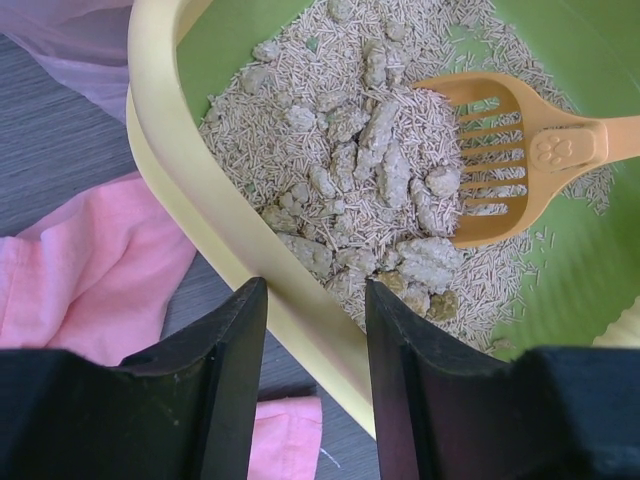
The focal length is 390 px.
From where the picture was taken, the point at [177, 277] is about 26.8 cm away.
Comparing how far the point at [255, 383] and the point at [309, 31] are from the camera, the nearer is the point at [255, 383].
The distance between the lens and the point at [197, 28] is 19.6 cm.
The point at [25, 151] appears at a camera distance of 26.2 cm.
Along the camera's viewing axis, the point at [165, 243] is 26.2 cm out.
